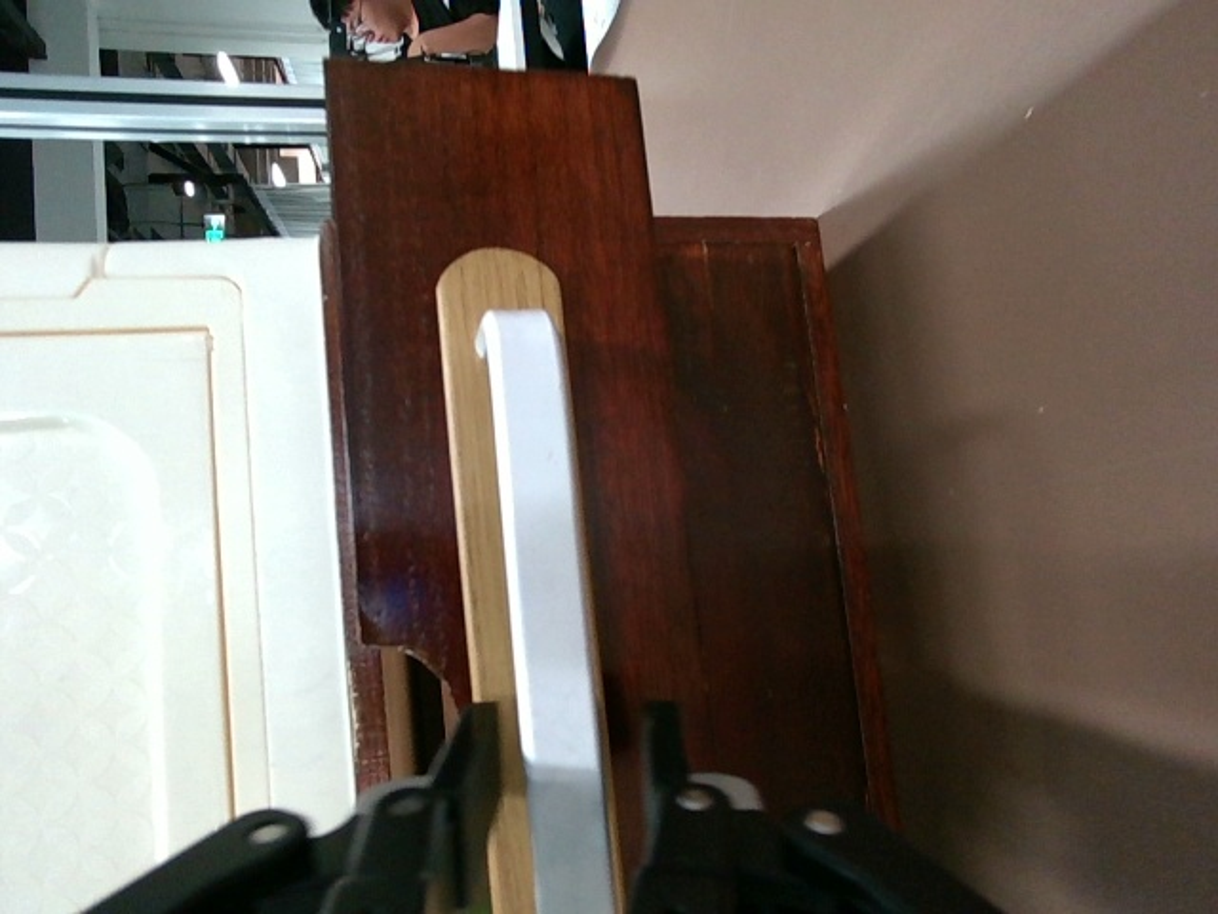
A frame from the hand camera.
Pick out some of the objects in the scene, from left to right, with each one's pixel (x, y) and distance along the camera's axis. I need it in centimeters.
white door: [172, 669], 25.4 cm
dark brown wooden cabinet: [726, 562], 28.8 cm

